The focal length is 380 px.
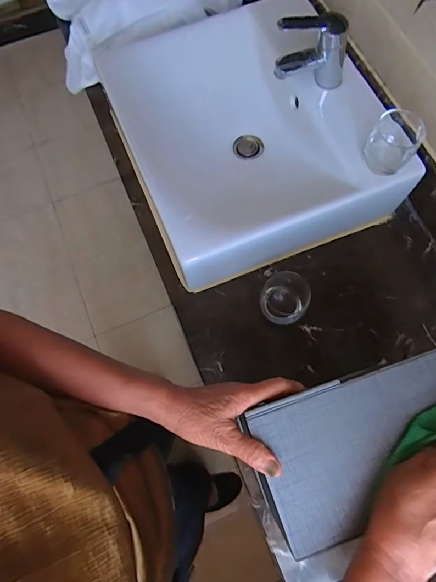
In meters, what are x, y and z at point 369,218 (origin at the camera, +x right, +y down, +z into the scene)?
(0.285, -0.136, 0.702)

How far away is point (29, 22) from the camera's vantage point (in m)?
1.601

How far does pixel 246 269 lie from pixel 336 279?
16.8 cm

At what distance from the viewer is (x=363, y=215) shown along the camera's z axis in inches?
26.72

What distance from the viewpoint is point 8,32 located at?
1625 millimetres

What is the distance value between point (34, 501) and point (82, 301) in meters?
1.165

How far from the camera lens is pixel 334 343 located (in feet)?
2.139

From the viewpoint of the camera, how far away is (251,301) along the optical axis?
0.673 meters

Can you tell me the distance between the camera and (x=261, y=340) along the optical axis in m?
0.658

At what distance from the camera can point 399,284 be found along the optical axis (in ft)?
2.256

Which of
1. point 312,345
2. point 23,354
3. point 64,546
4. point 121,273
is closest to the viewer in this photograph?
point 64,546

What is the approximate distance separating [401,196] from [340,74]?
9.49 inches

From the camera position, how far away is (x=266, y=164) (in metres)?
0.748

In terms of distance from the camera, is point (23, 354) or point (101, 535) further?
point (23, 354)

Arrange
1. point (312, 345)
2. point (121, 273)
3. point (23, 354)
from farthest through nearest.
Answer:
point (121, 273)
point (312, 345)
point (23, 354)

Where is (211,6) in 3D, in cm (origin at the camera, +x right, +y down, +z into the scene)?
(-1.4, -59.0, 77.9)

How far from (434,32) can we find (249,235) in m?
0.422

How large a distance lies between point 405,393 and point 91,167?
145.9 cm

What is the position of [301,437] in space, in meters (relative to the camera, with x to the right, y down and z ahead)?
(0.084, 0.147, 0.376)

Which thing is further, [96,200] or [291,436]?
[96,200]

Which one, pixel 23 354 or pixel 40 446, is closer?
pixel 40 446

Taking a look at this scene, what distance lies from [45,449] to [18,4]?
6.147 feet

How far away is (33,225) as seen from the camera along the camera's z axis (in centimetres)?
142.2
